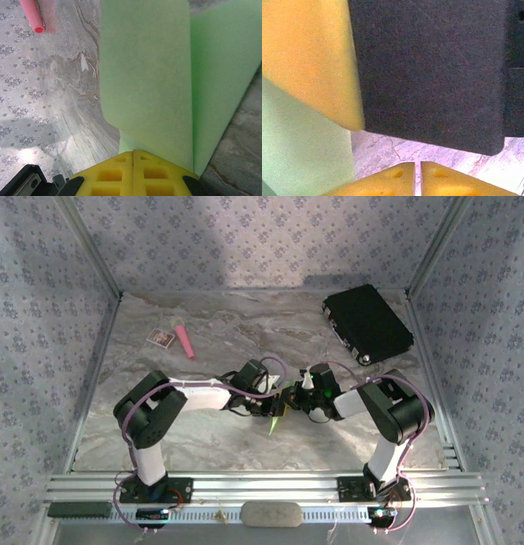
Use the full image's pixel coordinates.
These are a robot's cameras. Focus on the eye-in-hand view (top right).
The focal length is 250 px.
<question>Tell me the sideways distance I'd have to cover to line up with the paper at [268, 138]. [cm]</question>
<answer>Probably 4.7 centimetres to the left.</answer>
